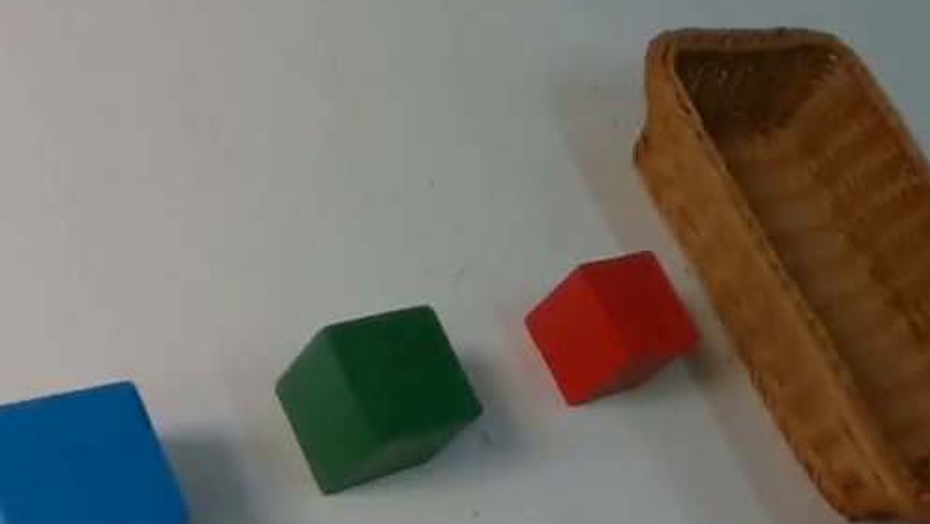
Operator: If this photo were flipped upside down, would the blue cube seen at 94,506 appear below the red cube seen at 612,324?
Robot: no
Operator: Sweeping across the image from its left edge, which of the red cube seen at 612,324 or the blue cube seen at 94,506 would the gripper draw level with first?
Robot: the blue cube
Operator: From the camera's view, which side of the red cube seen at 612,324 faces away from the blue cube seen at 94,506, right or left, so a sideways reach there won't hit the blue cube seen at 94,506?
Robot: right
Operator: Reading the picture as a north-up map, is the blue cube seen at 94,506 further north than the red cube seen at 612,324?
Robot: no
